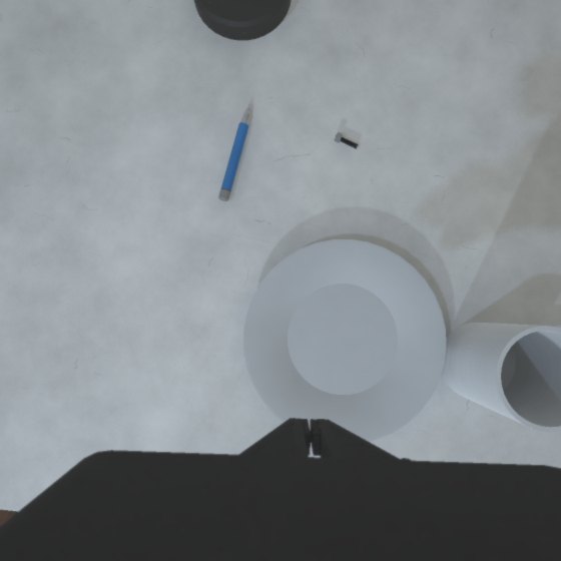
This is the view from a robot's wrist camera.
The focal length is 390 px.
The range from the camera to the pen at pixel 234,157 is 13.4 inches.
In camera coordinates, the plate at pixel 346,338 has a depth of 13.1 inches.
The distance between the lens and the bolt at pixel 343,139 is 13.6 inches.
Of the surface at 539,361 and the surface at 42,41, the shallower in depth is the surface at 539,361.
